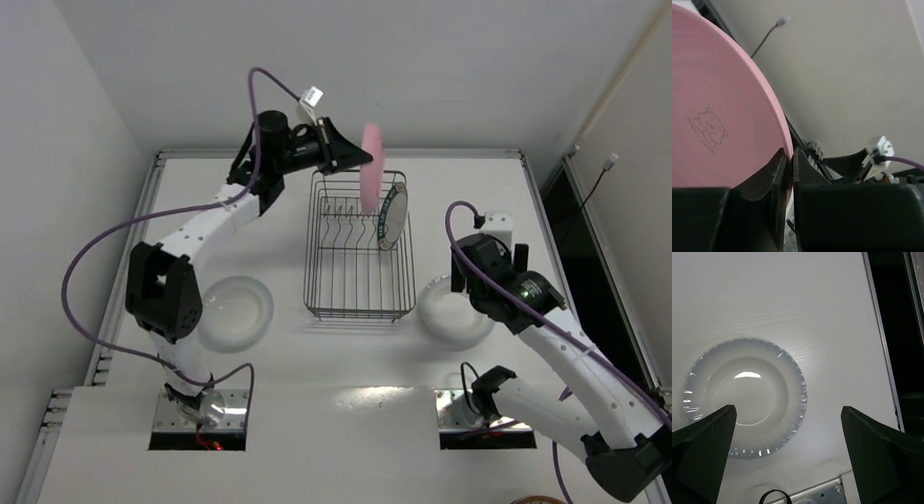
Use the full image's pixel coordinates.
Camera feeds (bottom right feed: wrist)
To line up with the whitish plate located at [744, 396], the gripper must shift left.
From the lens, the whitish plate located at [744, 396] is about 13.3 inches away.
